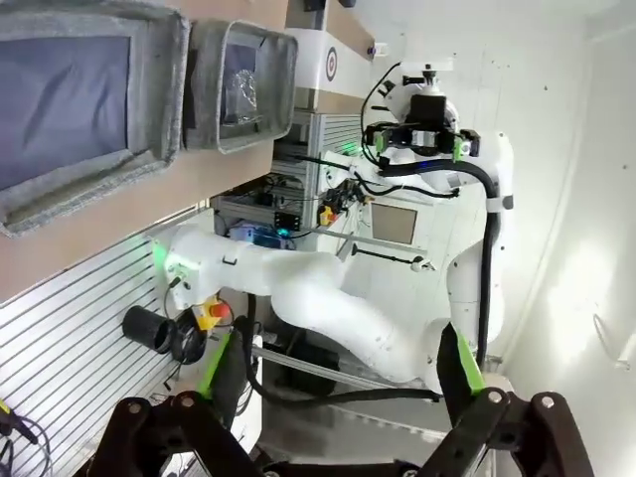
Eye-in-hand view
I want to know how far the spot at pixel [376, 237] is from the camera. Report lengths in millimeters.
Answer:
2767 mm
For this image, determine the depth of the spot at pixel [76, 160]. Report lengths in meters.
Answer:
0.360 m
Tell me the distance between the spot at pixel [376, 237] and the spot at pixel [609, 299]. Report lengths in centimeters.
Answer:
179.9 cm
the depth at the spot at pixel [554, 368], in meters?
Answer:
2.360 m
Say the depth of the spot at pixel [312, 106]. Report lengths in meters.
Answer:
1.645 m
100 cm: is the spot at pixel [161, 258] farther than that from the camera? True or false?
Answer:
false
